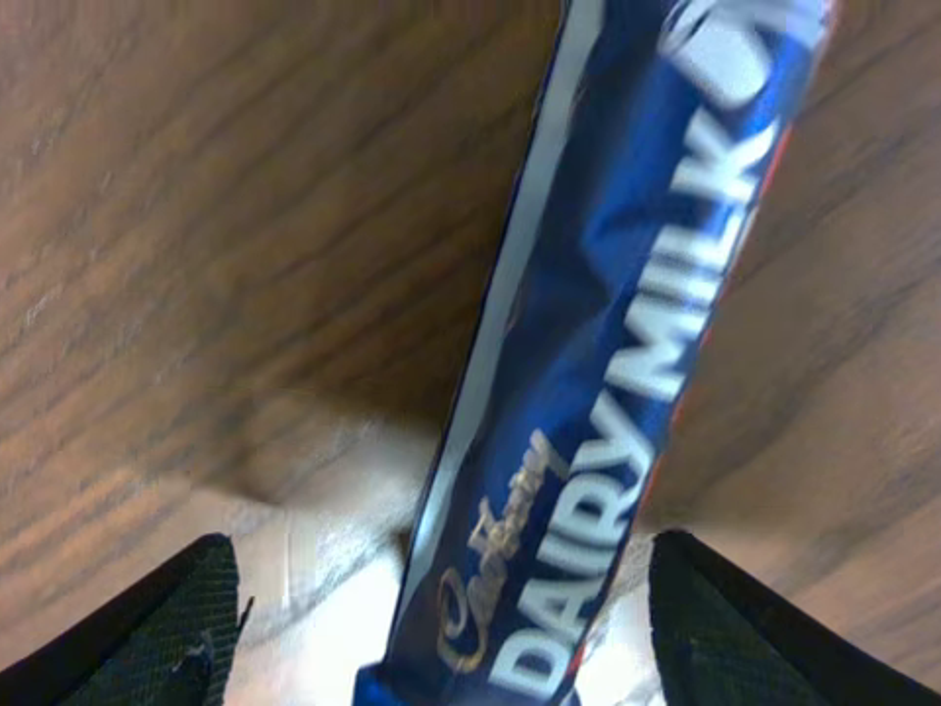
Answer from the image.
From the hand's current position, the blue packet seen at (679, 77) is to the right.
